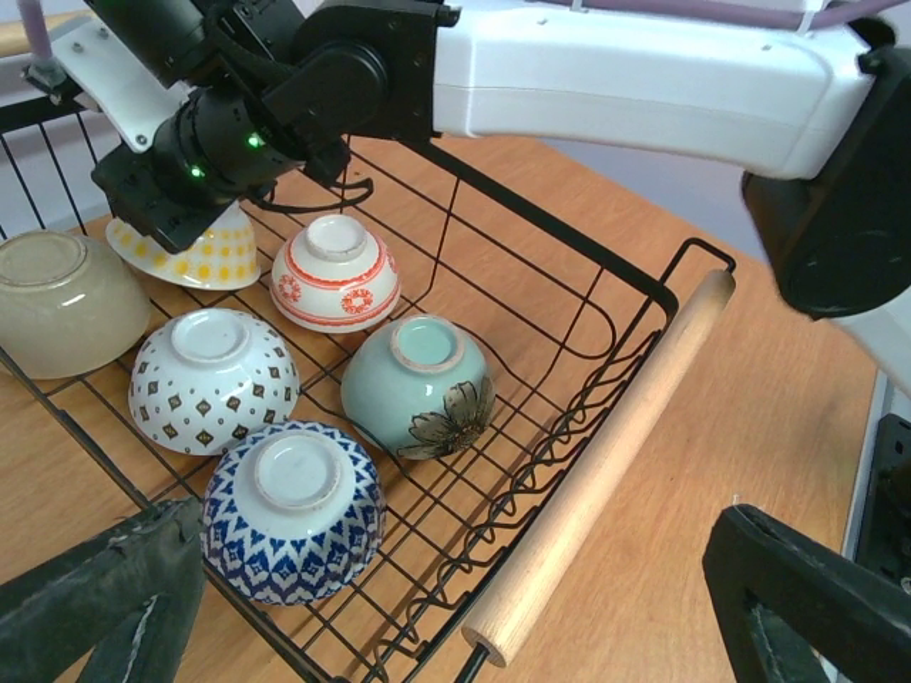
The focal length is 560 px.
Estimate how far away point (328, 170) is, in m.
0.301
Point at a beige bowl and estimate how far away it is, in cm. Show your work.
Location: (74, 306)
Edges: (75, 236), (75, 374)
Apparent size = 374 − 236 = 138 px
True size ≈ 9.9 cm
Depth = focal length × true size ÷ apparent size = 560 × 9.9 ÷ 138 = 40.2 cm
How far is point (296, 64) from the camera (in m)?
0.252
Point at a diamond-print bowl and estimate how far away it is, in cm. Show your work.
Location: (214, 377)
Edges: (136, 421), (282, 341)
Apparent size = √((282 − 136)² + (421 − 341)²) = 166 px
True size ≈ 10.9 cm
Depth = focal length × true size ÷ apparent size = 560 × 10.9 ÷ 166 = 36.8 cm
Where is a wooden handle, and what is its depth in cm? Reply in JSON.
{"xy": [504, 615], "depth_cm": 17.8}
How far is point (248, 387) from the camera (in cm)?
37.4
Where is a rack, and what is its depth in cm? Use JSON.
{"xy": [558, 377], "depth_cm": 50.8}
